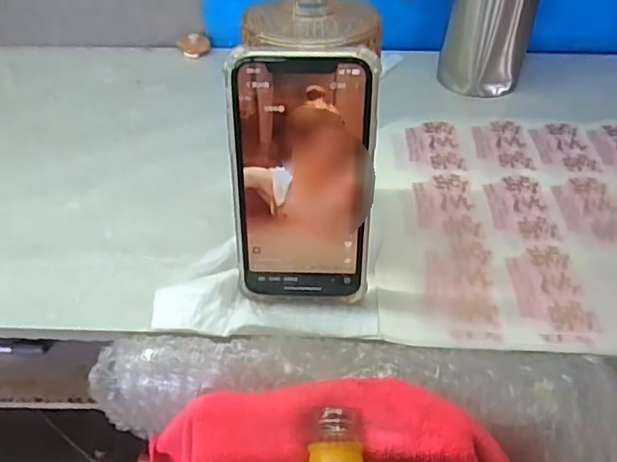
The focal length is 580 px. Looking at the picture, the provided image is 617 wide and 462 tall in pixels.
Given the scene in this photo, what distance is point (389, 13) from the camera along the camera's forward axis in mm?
634

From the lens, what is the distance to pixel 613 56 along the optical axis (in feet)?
2.262

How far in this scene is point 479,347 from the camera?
341 mm

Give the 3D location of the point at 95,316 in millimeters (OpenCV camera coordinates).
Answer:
(-133, 54, 366)

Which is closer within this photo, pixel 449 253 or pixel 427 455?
pixel 427 455

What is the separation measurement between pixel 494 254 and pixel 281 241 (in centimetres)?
15.4

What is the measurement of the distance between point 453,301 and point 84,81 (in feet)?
1.493

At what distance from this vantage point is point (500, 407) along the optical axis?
0.301 metres

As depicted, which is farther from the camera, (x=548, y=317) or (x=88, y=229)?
(x=88, y=229)

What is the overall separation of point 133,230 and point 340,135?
200mm

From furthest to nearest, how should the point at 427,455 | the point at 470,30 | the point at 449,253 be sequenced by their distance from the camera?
the point at 470,30 → the point at 449,253 → the point at 427,455

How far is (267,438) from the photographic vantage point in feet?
0.895

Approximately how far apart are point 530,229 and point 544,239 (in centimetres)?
1.3

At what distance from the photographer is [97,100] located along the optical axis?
58.0 cm

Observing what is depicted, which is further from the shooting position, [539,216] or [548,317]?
[539,216]

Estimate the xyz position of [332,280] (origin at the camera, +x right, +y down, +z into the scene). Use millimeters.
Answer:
(15, 31, 363)

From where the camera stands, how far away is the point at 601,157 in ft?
1.618

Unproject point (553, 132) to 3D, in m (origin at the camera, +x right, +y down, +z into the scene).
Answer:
(0.220, -0.088, 0.523)

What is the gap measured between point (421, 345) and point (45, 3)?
57.0 cm

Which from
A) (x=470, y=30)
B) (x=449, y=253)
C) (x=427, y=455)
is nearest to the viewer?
(x=427, y=455)

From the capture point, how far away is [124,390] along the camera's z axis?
0.331 meters

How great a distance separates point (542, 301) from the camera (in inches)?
14.57

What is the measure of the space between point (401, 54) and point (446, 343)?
1.292ft
